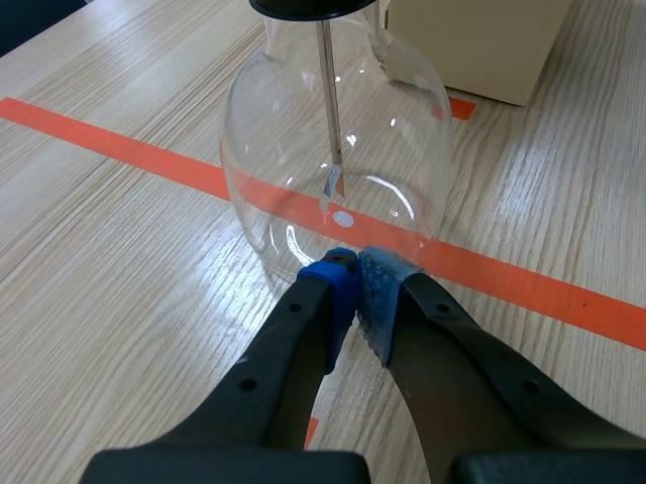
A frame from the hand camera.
Range to the spot at (350, 223)?
about 225mm

Judge whether the spot at (47, 134) lies more than 110mm away from the camera. Write 1 for yes and 0 for no.
1

At what distance from the camera does the spot at (312, 46) appear?
about 114mm

depth from camera for the spot at (57, 22)
about 384mm

Q: distance between the spot at (576, 129) and the spot at (350, 223)?
about 147mm

Measure how much further back the spot at (475, 155) is relative to the spot at (174, 376).
about 62mm

The spot at (576, 129): more than 400mm from the lens or not? Write 1 for yes and 0 for no.
0

